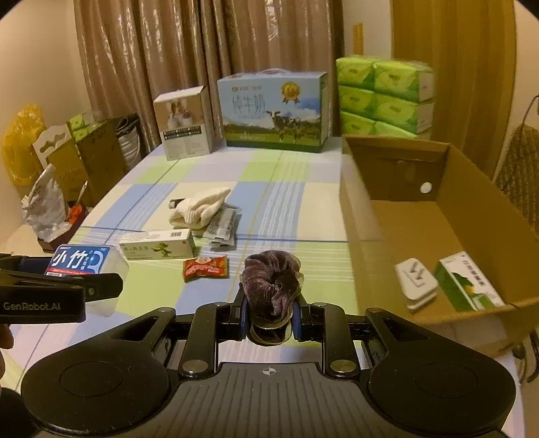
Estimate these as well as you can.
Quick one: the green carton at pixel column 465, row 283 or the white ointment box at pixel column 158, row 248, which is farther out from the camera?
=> the white ointment box
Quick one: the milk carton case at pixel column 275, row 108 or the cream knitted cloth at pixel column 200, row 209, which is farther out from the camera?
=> the milk carton case
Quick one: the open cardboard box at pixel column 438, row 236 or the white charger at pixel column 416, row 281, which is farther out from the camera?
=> the open cardboard box
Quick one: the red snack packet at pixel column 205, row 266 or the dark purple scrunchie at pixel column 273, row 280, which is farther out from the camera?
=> the red snack packet
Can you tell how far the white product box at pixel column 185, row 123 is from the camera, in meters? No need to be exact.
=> 0.61 m
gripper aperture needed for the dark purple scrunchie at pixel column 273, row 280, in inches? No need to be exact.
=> 1 in
